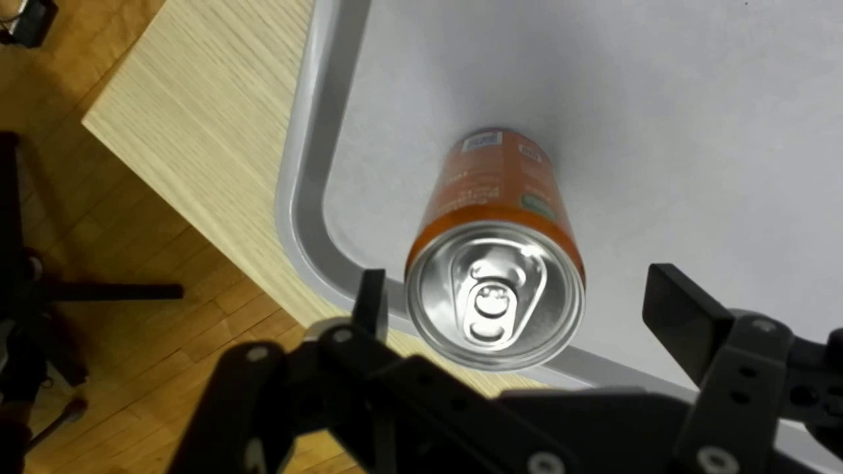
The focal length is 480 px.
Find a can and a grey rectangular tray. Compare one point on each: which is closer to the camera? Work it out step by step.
Can: at (492, 270), depth ≈ 14.2 cm
Grey rectangular tray: at (666, 91), depth ≈ 20.9 cm
Compare the depths: 14.2 < 20.9
Closer: can
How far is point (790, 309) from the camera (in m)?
0.24
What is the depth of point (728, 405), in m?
0.09
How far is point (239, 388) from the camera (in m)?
0.10
